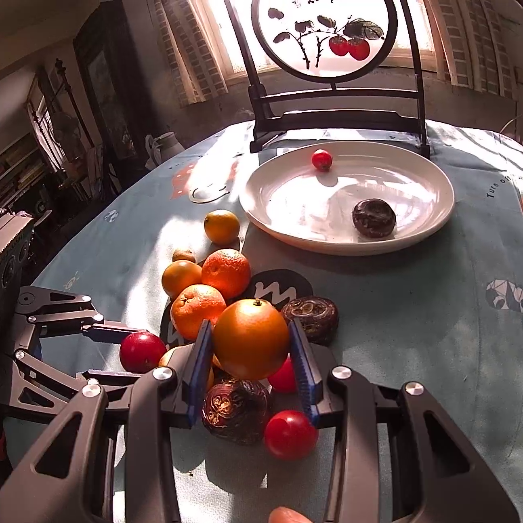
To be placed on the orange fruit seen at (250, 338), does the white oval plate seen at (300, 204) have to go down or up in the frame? Down
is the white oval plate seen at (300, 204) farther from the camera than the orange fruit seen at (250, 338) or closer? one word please Farther
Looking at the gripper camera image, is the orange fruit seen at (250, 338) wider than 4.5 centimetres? Nope
